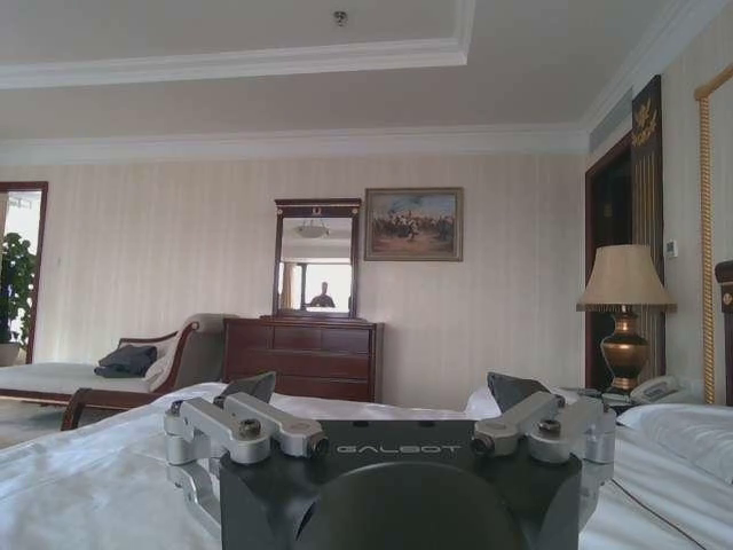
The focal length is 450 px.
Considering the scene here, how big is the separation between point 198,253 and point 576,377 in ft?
10.772

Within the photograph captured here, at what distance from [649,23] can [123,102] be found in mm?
3495

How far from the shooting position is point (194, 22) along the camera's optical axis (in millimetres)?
2606

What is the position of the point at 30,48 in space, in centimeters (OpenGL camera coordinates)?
(-217.8, 151.2, -293.2)

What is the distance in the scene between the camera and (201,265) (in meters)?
3.964

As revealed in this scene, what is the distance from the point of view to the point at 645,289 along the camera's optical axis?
6.816 feet

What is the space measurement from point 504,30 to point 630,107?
0.961 meters

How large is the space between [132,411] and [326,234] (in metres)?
2.522

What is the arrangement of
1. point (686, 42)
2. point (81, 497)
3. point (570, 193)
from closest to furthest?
point (81, 497) → point (686, 42) → point (570, 193)

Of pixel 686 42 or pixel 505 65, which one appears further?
pixel 505 65

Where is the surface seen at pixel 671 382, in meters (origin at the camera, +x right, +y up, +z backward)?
(1.308, -0.438, -1.877)

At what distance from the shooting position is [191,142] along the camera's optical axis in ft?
13.288

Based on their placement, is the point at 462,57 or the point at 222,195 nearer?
the point at 462,57

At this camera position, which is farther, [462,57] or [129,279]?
[129,279]

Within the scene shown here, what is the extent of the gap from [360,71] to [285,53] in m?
0.492

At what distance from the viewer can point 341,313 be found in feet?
12.138

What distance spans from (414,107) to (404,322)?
1.668 meters

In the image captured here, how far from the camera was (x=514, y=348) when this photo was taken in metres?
3.499

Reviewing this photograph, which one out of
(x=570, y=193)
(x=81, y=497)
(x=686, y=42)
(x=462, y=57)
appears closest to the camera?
(x=81, y=497)

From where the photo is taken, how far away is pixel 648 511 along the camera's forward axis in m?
0.574

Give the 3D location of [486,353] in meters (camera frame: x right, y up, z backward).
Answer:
(0.980, -0.591, -3.530)

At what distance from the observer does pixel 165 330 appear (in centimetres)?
396.5

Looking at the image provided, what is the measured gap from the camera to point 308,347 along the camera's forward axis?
3.266 metres
